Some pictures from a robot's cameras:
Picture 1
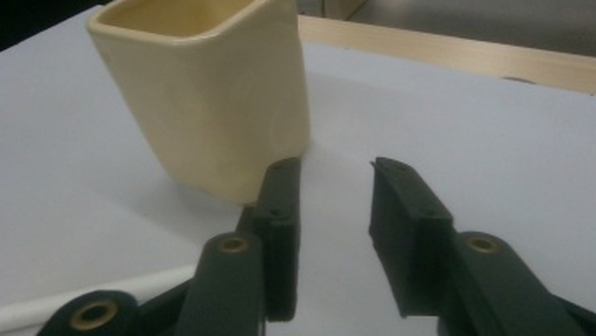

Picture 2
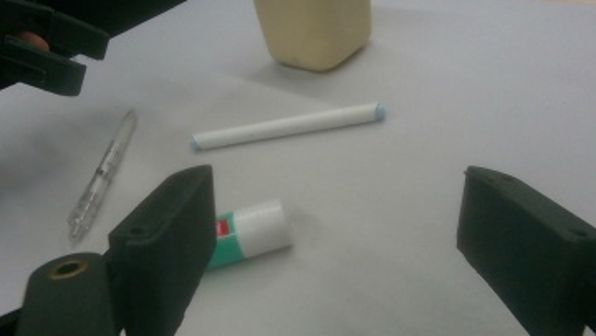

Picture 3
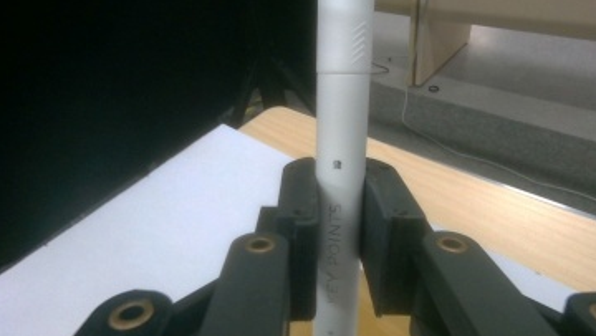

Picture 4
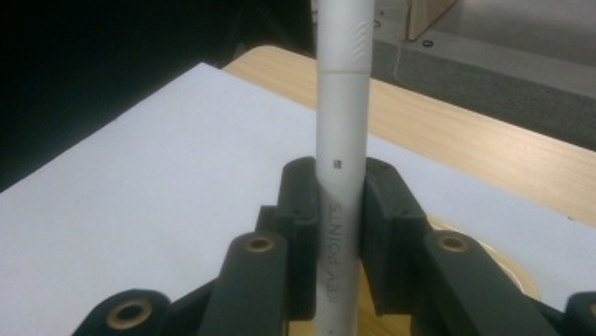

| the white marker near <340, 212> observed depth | 9.0 cm |
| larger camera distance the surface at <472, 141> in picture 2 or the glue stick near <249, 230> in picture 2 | The surface at <472, 141> in picture 2 |
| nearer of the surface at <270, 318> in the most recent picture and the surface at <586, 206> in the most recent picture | The surface at <270, 318> in the most recent picture |
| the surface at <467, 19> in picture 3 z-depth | 142.2 cm |
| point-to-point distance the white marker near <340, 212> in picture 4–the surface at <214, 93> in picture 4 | 33.4 cm |
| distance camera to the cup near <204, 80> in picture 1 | 16.3 cm |
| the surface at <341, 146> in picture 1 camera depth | 25.3 cm |
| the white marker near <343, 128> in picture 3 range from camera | 8.5 cm |
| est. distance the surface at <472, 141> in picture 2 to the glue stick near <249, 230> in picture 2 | 15.1 cm |
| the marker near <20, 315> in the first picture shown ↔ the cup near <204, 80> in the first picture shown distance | 15.6 cm |
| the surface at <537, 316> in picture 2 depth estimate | 7.2 cm |
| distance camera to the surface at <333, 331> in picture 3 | 10.0 cm |
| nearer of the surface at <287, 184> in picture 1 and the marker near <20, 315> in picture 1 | The surface at <287, 184> in picture 1 |
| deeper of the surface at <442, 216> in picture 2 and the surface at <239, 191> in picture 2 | The surface at <239, 191> in picture 2 |
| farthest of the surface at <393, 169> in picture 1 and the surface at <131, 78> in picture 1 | The surface at <131, 78> in picture 1 |
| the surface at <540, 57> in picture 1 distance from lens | 33.7 cm |
